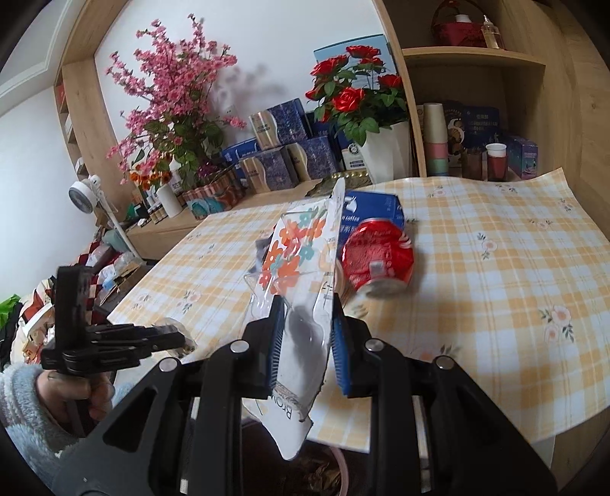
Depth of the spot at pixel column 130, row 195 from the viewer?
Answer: 165.1 centimeters
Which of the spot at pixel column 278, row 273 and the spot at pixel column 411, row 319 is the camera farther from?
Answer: The spot at pixel column 411, row 319
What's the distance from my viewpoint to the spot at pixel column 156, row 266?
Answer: 62.6 centimeters
